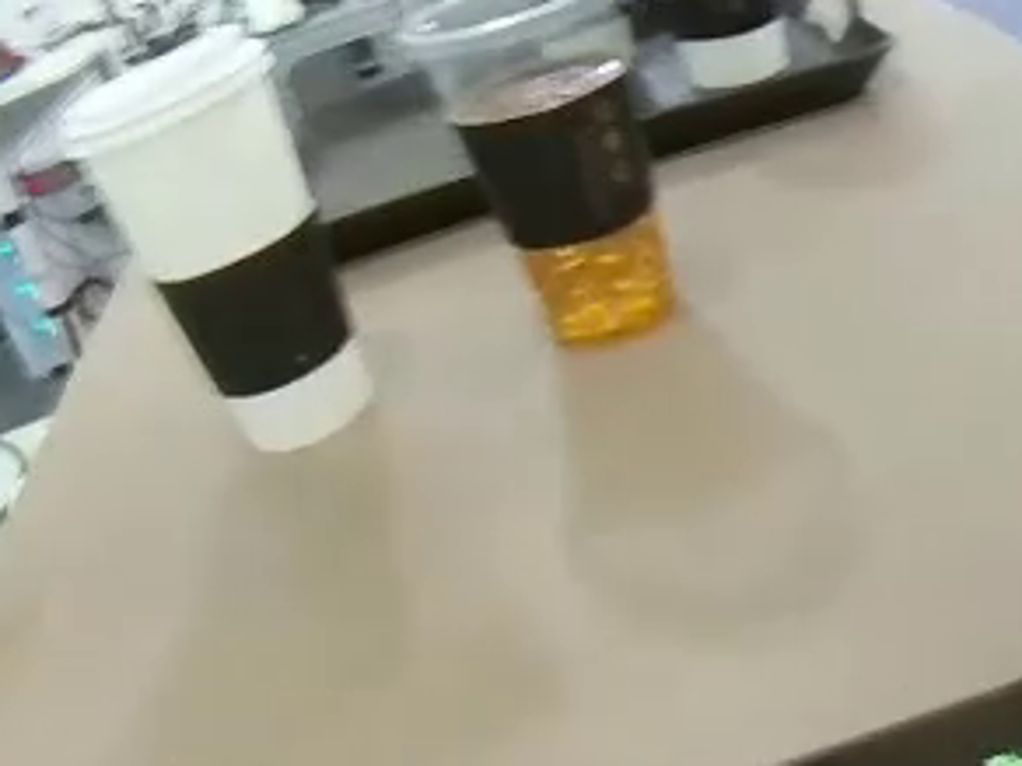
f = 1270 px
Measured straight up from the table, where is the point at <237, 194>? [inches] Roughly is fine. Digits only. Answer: 4
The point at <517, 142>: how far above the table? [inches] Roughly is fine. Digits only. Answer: 4
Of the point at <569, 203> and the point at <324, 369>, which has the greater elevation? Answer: point at <569, 203>
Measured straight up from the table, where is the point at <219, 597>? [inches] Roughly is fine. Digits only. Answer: 0
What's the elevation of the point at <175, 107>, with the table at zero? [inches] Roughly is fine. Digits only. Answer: 6
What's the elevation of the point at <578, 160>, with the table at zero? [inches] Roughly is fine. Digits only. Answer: 3
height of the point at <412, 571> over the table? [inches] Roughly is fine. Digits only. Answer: 0
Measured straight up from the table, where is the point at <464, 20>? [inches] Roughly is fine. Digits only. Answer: 6
